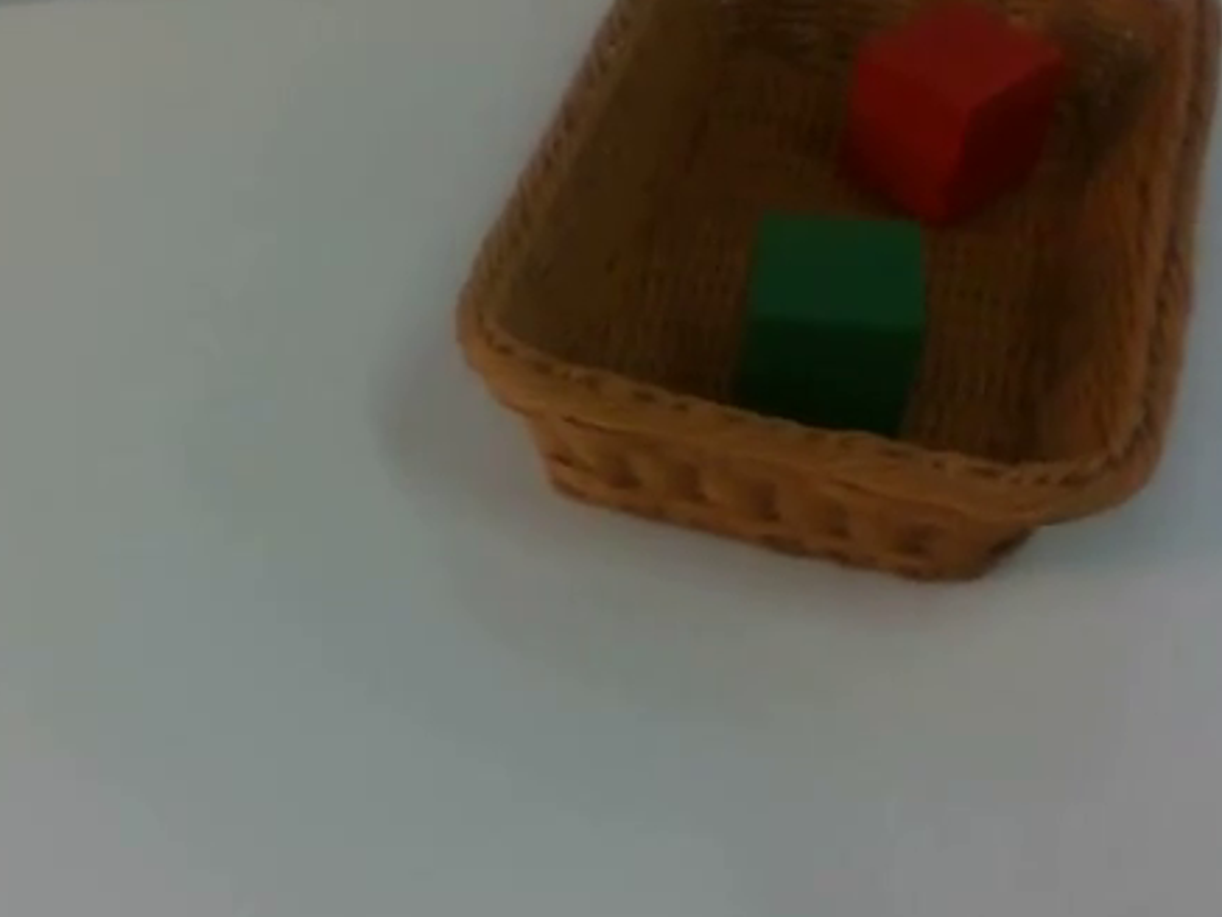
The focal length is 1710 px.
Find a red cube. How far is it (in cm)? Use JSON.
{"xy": [952, 104], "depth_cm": 56.0}
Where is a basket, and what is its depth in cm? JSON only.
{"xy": [787, 482], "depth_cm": 47.0}
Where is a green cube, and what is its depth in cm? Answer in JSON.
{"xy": [834, 320], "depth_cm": 48.9}
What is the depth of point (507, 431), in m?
0.56
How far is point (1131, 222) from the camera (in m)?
0.54
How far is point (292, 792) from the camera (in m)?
0.47
